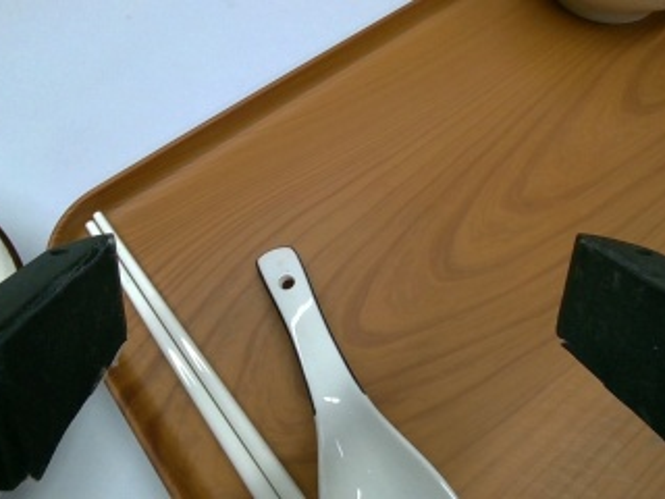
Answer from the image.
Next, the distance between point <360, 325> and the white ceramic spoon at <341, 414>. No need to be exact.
About 0.04 m
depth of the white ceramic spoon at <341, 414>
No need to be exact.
About 0.15 m
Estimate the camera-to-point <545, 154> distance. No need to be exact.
About 0.21 m
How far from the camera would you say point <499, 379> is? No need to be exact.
About 0.17 m
